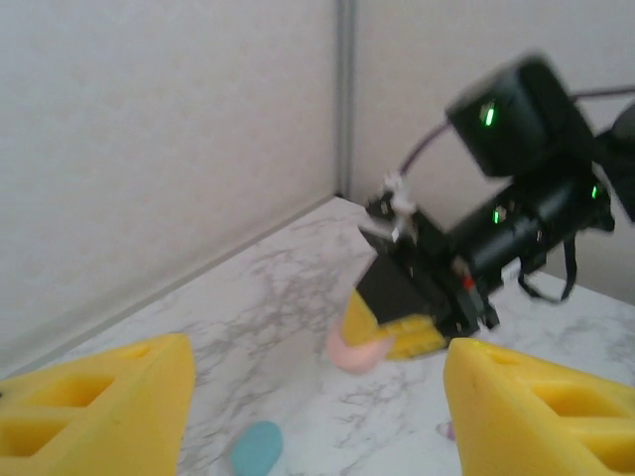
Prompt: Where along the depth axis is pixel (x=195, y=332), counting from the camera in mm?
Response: 554 mm.

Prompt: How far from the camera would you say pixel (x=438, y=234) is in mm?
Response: 255 mm.

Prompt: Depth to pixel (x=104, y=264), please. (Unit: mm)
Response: 565 mm.

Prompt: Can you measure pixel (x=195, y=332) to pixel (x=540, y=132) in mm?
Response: 487 mm.

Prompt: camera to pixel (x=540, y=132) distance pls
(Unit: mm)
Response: 242 mm.

